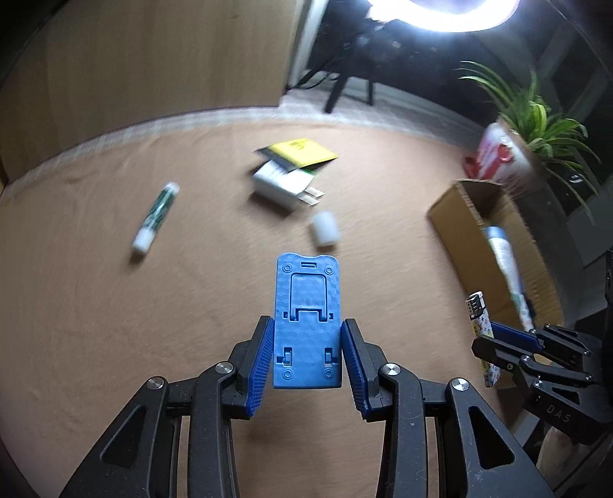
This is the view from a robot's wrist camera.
Who's farther from the camera here, the spot at pixel column 289, row 191 or the spot at pixel column 397, row 190? -> spot at pixel column 397, row 190
For this image, determine the depth of the spot at pixel column 365, row 391. In meters, please. Round it. Number only. -> 0.07
Can you tell how far the spot at pixel column 324, row 395 is from the camera (meters)? Round it. Number only. -> 0.16
Say the depth of the spot at pixel column 203, row 81. In meters, please. Round it. Number only. -> 0.24
How much is the distance from the spot at pixel column 289, row 191 to the spot at pixel column 397, row 190 (meters)? Round it. Number only. -> 0.16
What depth does the camera see the spot at pixel column 260, row 431 at (meters)? Round it. Number only. -> 0.14
Between the spot at pixel column 324, row 395 and the spot at pixel column 365, row 391, how far is it (meters)? Round it. Number only. -> 0.10
Does the spot at pixel column 220, row 125 fall at a range of less than 0.5m from the camera? -> yes
